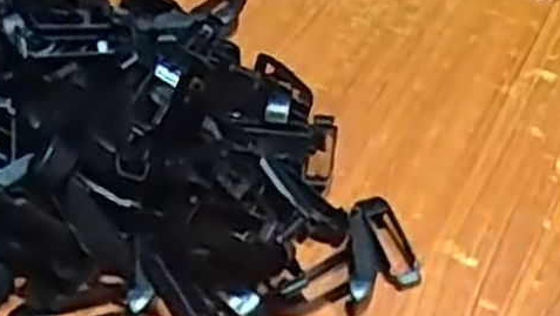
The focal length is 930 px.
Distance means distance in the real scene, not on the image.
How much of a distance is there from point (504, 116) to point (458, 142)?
0.034m

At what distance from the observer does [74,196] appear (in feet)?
1.468

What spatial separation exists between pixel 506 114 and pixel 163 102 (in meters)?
0.198

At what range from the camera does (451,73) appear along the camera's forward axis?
56.2 cm

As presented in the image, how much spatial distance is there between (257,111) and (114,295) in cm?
12.0

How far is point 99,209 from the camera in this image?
1.481 feet

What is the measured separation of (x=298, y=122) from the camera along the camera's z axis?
512mm

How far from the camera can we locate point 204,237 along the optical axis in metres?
0.438

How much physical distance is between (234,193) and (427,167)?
11.8 centimetres

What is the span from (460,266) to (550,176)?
3.29 inches

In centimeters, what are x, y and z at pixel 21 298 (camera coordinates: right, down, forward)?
(-11.7, 6.3, 45.1)

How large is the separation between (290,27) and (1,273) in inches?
9.42

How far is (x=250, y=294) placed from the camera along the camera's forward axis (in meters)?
0.441

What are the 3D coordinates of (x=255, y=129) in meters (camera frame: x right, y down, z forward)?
(-0.013, -0.015, 0.492)

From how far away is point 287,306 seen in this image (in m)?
0.441

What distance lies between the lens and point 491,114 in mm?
535

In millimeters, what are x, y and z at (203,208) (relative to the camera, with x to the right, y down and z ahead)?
(-34, 23, 436)

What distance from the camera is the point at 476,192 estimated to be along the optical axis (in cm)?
49.4
